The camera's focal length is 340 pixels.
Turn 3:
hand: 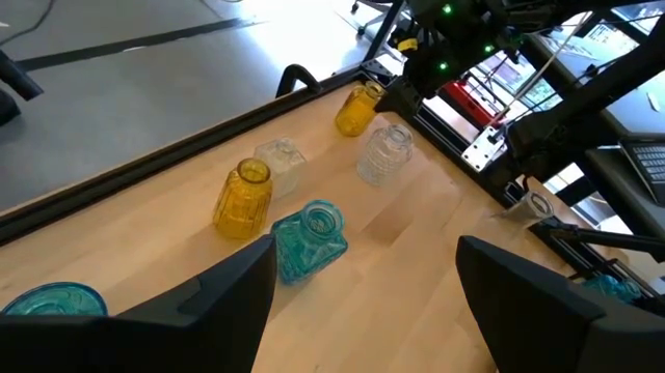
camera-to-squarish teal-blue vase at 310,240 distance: 35.5 centimeters.
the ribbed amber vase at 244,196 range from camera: 37.9 centimeters.
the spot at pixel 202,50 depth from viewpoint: 201.8 centimeters.
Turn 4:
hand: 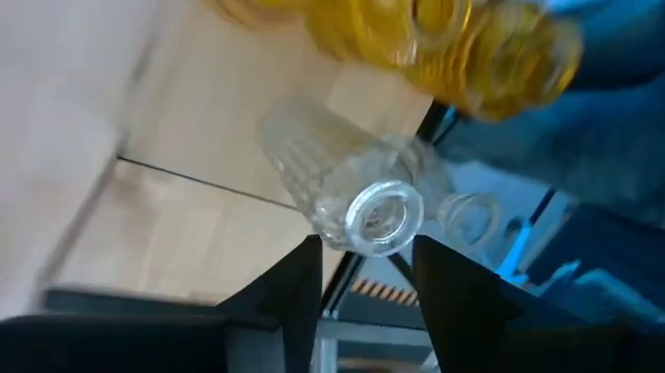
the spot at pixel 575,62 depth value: 18.6 centimeters.
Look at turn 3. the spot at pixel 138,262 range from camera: 37.5 centimeters.
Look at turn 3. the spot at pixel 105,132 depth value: 145.2 centimeters.
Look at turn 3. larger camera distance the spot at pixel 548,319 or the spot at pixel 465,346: The spot at pixel 465,346.
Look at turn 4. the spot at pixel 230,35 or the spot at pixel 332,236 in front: The spot at pixel 332,236.
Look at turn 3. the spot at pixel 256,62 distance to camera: 215.6 centimeters.
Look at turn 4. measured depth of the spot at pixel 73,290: 27.5 centimeters.
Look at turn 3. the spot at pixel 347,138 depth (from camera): 63.1 centimeters.
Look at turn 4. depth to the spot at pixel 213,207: 29.2 centimeters.
